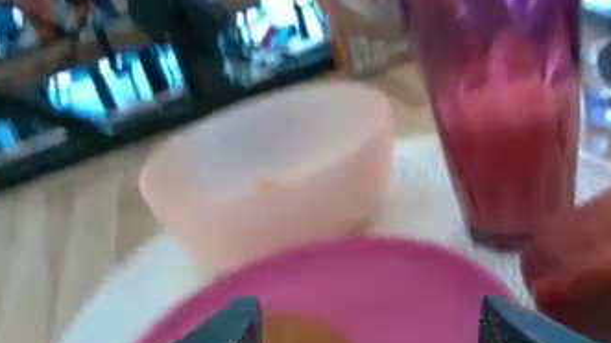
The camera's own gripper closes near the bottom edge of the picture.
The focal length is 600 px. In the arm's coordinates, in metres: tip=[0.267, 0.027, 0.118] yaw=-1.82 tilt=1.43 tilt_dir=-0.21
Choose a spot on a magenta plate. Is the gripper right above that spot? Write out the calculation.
Magenta plate: at (368, 312)
Going straight down, the gripper lands: below the image
Error right in the image ≈ -0.024 m
Error up in the image ≈ 0.163 m
Image right, in the arm's axes = (cos(yaw), sin(yaw)) = (cos(-1.82), sin(-1.82)) = (-0.247, -0.969)
Image up, in the arm's axes = (-sin(yaw), cos(yaw)) = (0.969, -0.247)
Move = error right · image right + error up · image up = -0.024 · (-0.247, -0.969) + 0.163 · (0.969, -0.247) = (0.164, -0.017) m
Goal = tip + move = (0.267, 0.027) + (0.164, -0.017) = (0.431, 0.010) m
Distance to move = √(0.164² + (-0.017)²) = 0.165 m
Lined up (within 0.02 m)? 0.165 ≥ 0.02, so no
